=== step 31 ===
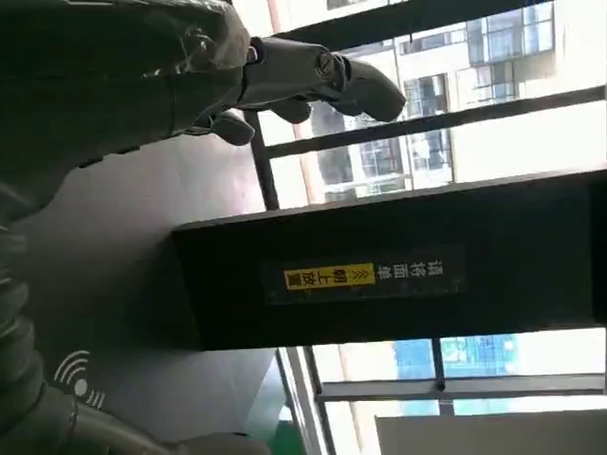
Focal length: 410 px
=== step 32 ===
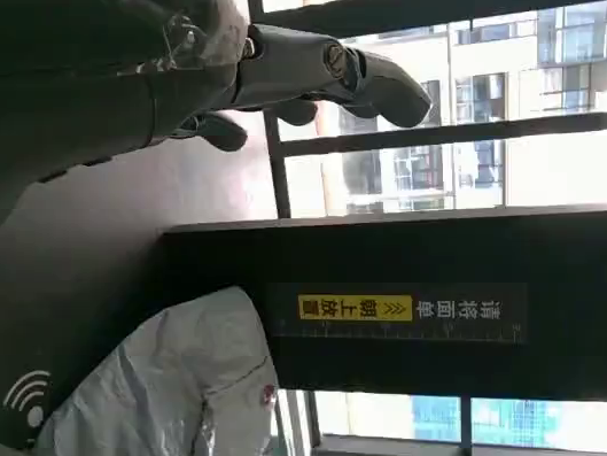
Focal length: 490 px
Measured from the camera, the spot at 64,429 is eleven inches away.
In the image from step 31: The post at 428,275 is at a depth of fifteen inches.
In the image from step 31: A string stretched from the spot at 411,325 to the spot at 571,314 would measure five inches.
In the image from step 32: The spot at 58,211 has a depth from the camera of twelve inches.
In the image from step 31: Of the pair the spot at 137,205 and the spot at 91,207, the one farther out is the spot at 137,205.
